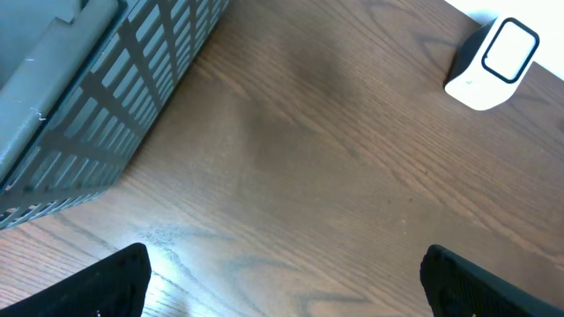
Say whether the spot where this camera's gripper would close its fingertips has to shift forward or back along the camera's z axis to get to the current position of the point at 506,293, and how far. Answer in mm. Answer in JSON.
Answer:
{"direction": "back", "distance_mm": 33}

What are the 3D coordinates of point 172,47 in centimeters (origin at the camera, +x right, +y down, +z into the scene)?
(-10.0, -10.0, 25.4)

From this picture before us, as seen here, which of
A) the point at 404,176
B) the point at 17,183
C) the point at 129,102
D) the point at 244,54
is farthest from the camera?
the point at 404,176

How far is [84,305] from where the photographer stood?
0.070 metres

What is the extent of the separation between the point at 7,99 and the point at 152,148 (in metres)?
0.259

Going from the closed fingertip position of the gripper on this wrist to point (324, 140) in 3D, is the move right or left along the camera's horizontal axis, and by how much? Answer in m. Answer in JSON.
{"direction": "right", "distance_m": 0.062}

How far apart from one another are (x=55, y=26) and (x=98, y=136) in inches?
3.73

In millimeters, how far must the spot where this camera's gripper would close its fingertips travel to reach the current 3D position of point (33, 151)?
139

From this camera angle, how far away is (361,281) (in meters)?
0.416

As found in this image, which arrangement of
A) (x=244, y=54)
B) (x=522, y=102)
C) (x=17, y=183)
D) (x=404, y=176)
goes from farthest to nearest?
(x=522, y=102)
(x=404, y=176)
(x=244, y=54)
(x=17, y=183)

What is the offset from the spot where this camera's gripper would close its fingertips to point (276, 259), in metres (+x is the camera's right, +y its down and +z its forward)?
(-0.010, 0.105, 0.299)

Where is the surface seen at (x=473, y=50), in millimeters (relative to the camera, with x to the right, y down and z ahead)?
(300, -172, 448)

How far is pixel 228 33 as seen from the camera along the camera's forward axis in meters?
0.423

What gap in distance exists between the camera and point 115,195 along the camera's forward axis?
1.187 ft

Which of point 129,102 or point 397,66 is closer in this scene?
point 129,102

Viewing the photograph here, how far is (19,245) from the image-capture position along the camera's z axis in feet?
1.095

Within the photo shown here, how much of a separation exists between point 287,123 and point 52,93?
313 millimetres

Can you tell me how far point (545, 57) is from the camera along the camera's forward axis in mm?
531

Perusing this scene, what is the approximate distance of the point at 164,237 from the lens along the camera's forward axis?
368 millimetres

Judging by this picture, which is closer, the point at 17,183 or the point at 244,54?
the point at 17,183

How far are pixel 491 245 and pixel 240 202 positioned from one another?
42.0 cm

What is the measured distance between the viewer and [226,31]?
42.2cm

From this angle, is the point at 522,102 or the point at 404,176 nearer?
the point at 404,176

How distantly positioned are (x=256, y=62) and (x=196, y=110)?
116 millimetres

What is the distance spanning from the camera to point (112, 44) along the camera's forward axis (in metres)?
0.159

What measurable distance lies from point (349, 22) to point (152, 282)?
48.3 cm

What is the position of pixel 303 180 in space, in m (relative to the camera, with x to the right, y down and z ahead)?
(0.028, 0.031, 0.417)
